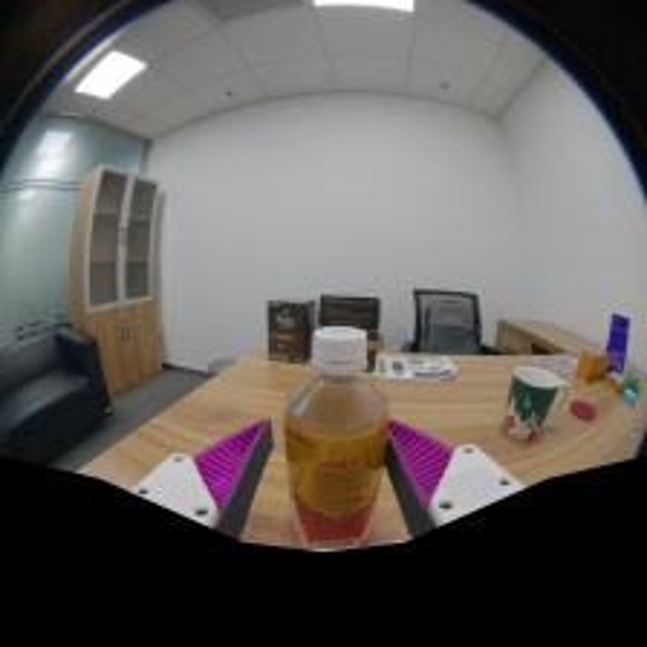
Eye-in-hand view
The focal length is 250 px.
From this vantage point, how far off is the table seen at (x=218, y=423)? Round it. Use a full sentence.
The camera is separated from the table seen at (x=218, y=423) by 13 inches.
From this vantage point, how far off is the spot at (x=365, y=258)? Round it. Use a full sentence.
The camera is separated from the spot at (x=365, y=258) by 65 inches.
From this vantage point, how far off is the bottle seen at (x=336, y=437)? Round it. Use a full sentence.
The camera is separated from the bottle seen at (x=336, y=437) by 4 inches.
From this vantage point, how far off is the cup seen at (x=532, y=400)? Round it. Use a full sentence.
The camera is separated from the cup seen at (x=532, y=400) by 9 inches.
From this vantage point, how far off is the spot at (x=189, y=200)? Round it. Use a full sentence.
The camera is separated from the spot at (x=189, y=200) by 68 inches.
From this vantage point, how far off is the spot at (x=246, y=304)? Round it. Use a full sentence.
The camera is separated from the spot at (x=246, y=304) by 72 inches.
